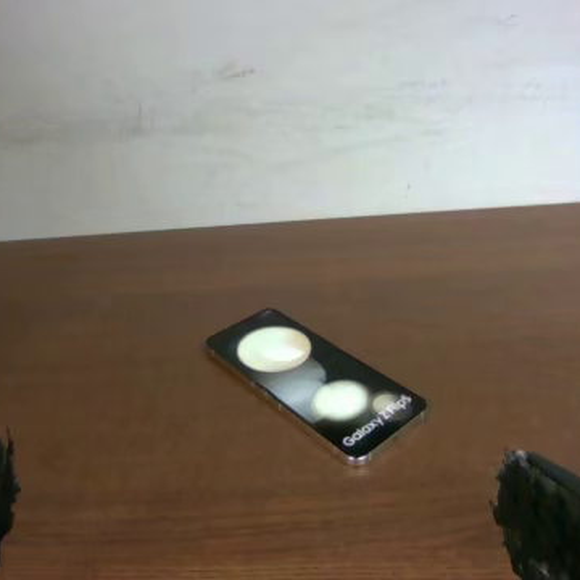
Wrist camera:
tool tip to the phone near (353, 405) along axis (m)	0.21
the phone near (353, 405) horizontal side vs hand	right
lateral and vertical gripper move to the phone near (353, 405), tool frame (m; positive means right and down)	(0.06, 0.15)
